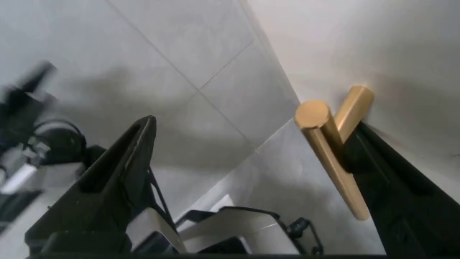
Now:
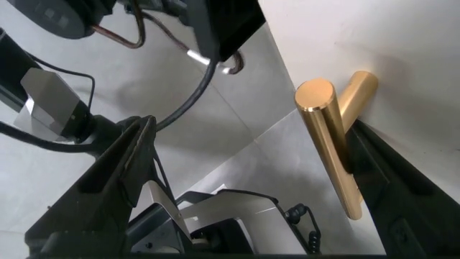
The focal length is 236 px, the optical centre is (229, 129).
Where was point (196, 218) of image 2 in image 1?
[198, 238]
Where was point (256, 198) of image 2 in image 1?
[258, 215]
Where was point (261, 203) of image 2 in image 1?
[262, 220]
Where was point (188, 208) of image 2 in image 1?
[189, 229]
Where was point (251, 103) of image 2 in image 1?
[249, 115]
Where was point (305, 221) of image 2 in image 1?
[306, 237]
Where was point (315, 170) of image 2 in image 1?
[317, 178]
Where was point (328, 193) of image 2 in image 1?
[332, 203]
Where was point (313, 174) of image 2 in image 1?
[316, 183]
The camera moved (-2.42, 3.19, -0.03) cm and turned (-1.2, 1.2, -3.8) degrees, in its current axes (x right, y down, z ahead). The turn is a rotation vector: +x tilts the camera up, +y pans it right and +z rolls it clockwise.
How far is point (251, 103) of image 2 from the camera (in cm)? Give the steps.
Same point in image 1: (249, 115)
Lens distortion: small
Without the rotation = (249, 115) rotated by (1.2, -1.2, 3.8) degrees = (245, 111)
Shift in y = 111 − 103 = 8 px, too small to triangulate
Estimated depth ≈ 87.1 cm
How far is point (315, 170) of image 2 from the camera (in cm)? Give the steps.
Same point in image 1: (317, 178)
Lens distortion: small
Without the rotation = (317, 178) rotated by (1.2, -1.2, 3.8) degrees = (308, 178)
Shift in y = 178 − 170 = 8 px, too small to triangulate
Estimated depth ≈ 82.6 cm
